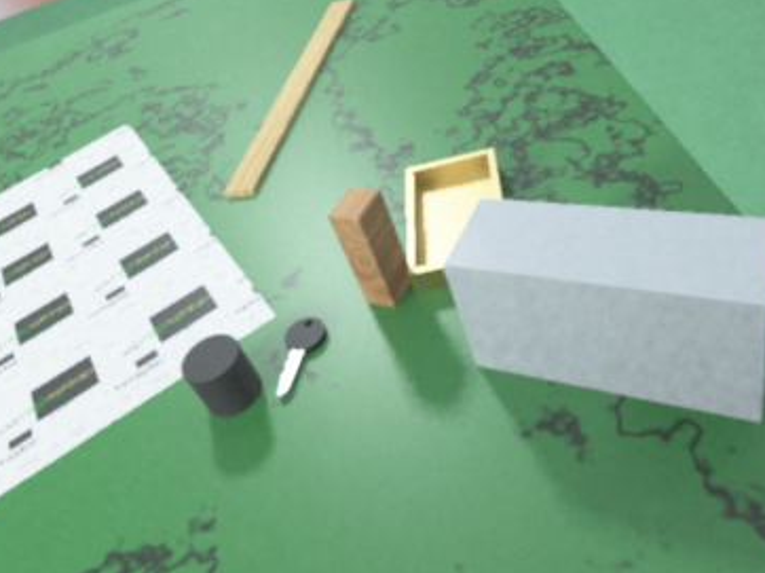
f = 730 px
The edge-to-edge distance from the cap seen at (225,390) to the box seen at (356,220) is 5.9 cm.
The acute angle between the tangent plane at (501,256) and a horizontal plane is 0°.
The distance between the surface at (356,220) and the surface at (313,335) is 6.2 cm.
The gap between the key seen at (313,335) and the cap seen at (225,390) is 0.9 cm.
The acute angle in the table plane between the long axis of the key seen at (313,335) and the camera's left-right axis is 66°.
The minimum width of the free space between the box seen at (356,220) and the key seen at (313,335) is 2.2 cm.
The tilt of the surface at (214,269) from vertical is 90°.
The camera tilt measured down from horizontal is 41°.
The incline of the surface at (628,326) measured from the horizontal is 90°.
